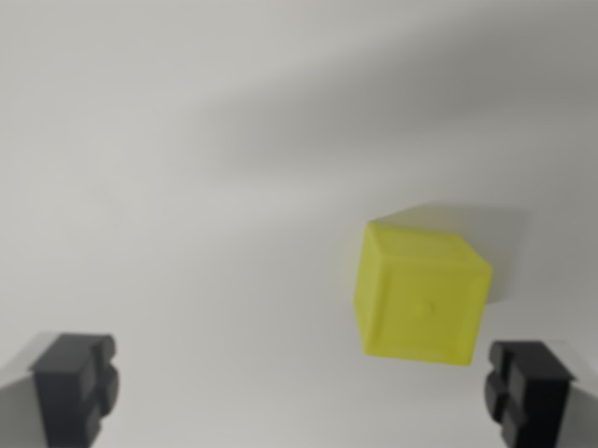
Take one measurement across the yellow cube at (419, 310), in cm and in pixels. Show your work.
Physical size ≈ 7.1 cm
Opposite edges: (412, 358), (432, 231)
Size in pixels = √((432 − 412)² + (358 − 231)²) = 129 px
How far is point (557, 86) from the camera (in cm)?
24.6
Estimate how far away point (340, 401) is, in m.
0.301
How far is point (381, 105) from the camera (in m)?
0.249
